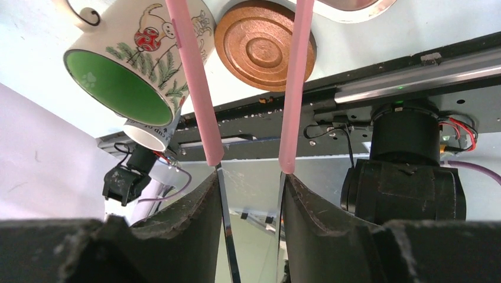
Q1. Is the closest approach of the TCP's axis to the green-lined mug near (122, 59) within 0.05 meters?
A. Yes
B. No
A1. B.

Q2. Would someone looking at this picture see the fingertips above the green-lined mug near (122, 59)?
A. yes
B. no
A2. B.

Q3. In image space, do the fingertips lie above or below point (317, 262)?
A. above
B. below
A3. A.

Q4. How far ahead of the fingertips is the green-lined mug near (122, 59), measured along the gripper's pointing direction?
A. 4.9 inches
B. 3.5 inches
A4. B.

